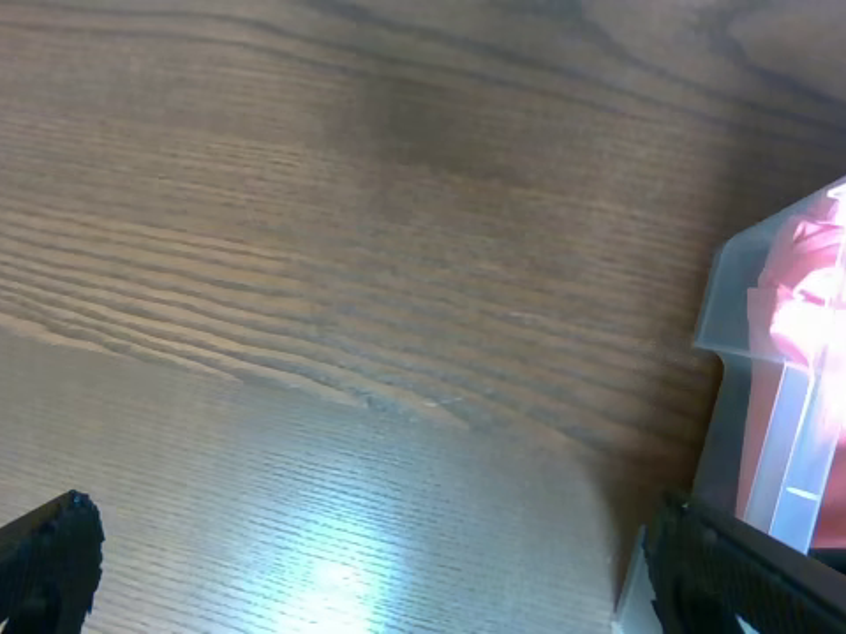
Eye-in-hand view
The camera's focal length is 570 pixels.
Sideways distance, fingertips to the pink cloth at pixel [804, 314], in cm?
right: 15.9 cm
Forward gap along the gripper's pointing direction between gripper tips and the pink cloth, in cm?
11.1 cm
